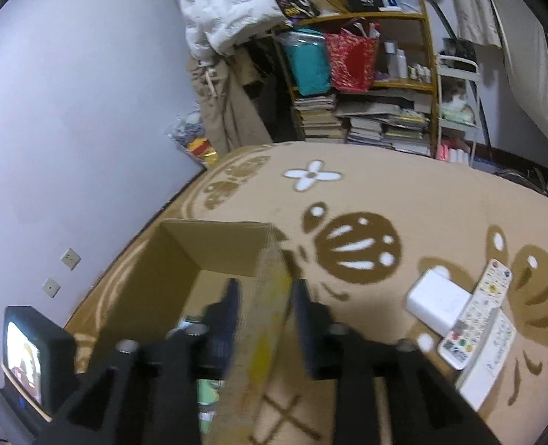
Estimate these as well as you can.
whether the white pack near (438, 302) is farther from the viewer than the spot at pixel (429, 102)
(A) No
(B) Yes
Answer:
(A)
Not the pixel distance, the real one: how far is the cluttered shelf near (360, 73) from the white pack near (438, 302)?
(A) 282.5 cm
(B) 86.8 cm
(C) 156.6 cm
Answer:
(B)
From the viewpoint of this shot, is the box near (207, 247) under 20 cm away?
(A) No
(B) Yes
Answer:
(A)
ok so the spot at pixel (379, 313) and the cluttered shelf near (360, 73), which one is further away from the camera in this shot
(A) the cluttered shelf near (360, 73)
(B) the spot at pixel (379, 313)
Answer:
(A)
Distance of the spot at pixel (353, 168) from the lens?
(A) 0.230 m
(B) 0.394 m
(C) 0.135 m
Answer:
(B)
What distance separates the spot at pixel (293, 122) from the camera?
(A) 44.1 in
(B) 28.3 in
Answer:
(A)
